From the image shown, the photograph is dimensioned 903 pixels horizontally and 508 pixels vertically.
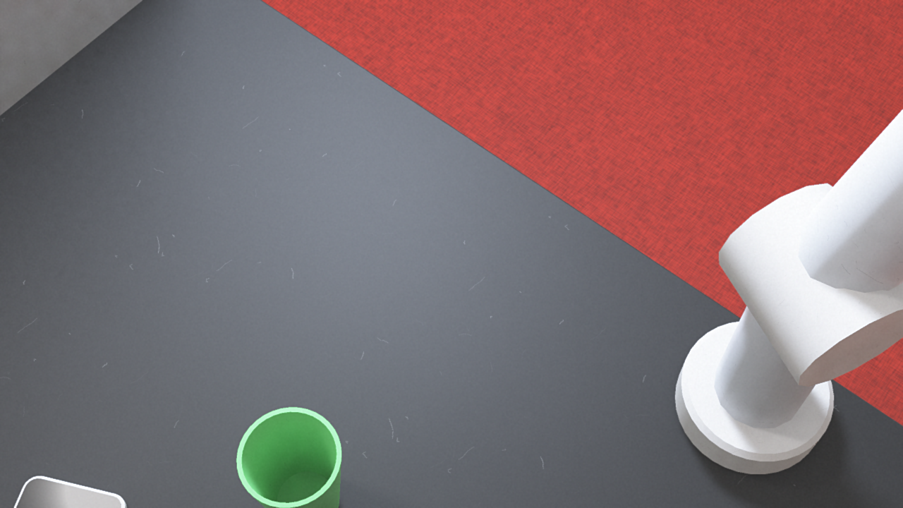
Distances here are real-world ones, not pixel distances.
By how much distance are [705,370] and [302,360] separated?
0.293 meters

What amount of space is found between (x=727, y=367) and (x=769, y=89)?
1164 mm

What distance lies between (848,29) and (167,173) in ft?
4.393

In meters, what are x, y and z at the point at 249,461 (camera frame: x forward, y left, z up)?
(0.734, 0.130, -0.133)

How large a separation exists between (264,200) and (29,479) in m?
0.275

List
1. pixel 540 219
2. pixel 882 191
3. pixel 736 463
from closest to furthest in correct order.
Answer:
1. pixel 882 191
2. pixel 736 463
3. pixel 540 219

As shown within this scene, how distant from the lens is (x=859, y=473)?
807 mm

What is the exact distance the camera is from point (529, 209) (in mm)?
915

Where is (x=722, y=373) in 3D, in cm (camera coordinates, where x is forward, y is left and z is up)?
(77.8, -18.4, -8.1)

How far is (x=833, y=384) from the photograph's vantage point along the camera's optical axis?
840 millimetres

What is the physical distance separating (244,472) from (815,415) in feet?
1.277

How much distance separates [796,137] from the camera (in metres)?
1.784

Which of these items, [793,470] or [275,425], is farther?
[793,470]

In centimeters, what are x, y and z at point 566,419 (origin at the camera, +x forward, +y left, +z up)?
(82.8, -8.3, -12.0)

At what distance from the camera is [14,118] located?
3.158 feet

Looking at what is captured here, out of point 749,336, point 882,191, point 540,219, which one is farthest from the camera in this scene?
point 540,219

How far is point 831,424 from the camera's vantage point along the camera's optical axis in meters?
0.825

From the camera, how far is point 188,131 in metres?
0.955

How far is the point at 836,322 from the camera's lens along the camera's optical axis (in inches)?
24.40

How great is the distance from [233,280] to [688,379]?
352mm

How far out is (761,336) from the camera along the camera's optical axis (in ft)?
2.275

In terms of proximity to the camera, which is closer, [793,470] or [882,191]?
[882,191]

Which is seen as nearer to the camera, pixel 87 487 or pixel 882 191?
pixel 882 191
